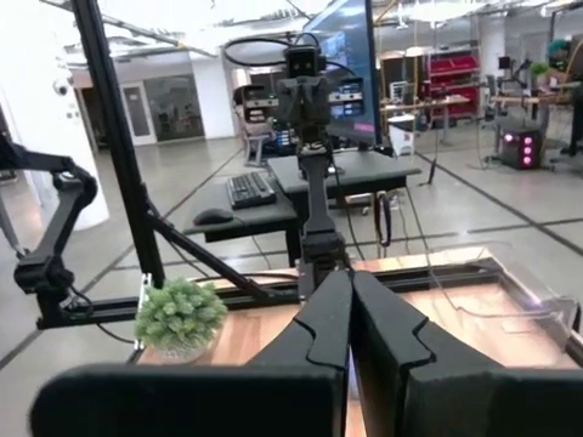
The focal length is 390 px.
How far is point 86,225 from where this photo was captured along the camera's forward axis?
3860mm

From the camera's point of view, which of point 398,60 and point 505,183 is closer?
point 505,183

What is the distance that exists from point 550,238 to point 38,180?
4448mm

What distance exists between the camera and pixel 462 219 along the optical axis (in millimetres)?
3382

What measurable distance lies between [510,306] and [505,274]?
93 millimetres

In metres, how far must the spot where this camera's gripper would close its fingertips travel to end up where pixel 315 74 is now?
0.540

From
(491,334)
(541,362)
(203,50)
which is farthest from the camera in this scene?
(203,50)

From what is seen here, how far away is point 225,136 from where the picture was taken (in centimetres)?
538.0

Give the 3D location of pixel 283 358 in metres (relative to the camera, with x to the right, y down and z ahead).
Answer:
(-0.001, 0.021, 0.060)

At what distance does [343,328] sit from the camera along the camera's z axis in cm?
7.1

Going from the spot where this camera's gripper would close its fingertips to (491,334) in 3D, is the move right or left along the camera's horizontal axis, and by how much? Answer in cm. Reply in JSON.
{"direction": "right", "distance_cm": 32.9}

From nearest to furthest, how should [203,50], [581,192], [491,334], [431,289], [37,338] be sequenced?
1. [491,334]
2. [431,289]
3. [37,338]
4. [581,192]
5. [203,50]

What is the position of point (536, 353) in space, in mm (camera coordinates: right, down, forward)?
(389, 215, 602)

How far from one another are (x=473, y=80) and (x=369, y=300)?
5878 mm

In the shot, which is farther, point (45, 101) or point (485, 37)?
point (485, 37)

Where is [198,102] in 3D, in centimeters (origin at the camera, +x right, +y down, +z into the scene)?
(-120.2, -151.0, 519.4)

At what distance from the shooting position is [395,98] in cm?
510.8

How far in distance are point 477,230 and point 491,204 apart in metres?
0.657

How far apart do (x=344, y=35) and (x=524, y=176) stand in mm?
3992

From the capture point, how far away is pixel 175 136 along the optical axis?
17.484 ft

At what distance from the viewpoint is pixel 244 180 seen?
5.106 ft

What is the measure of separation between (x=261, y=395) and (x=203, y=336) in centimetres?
67.4

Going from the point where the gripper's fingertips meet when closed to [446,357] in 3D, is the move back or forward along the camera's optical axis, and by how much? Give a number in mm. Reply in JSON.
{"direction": "back", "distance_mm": 49}

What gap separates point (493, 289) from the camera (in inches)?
31.18

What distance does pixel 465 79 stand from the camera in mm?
5125

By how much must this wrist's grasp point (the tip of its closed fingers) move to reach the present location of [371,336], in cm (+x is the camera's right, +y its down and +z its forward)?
(0.0, 0.5, -3.0)

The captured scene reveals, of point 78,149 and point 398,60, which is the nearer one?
point 78,149
